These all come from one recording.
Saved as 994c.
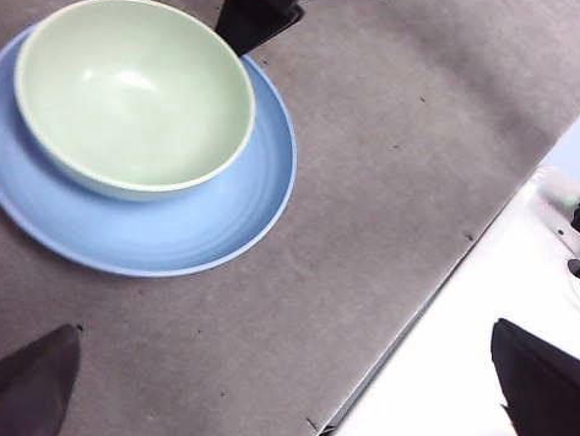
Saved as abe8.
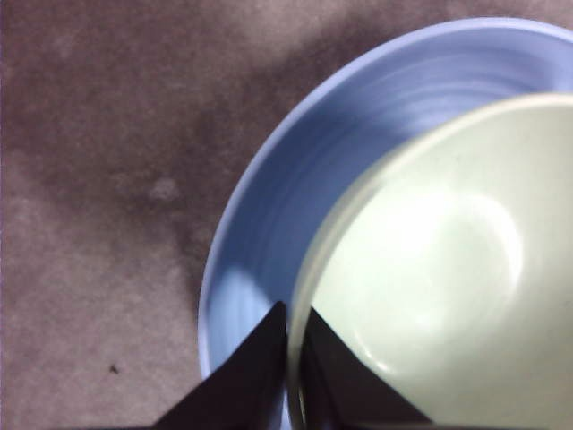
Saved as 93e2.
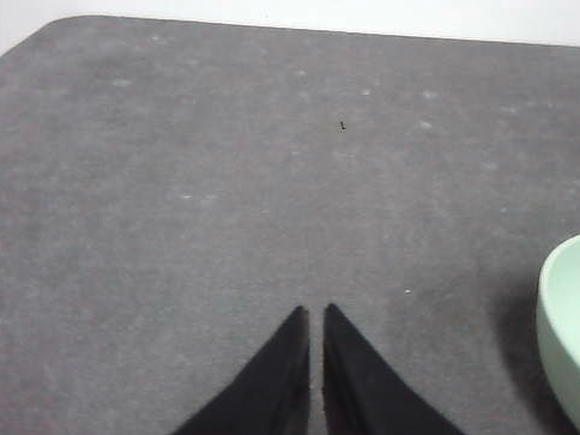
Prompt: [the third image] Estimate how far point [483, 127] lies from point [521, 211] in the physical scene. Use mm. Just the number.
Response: 135

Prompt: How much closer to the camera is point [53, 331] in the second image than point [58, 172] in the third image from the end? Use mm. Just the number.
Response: 229

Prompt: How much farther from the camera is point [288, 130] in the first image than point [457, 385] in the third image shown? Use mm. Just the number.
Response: 190

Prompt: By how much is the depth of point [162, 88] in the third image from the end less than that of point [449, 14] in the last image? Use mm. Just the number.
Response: 253

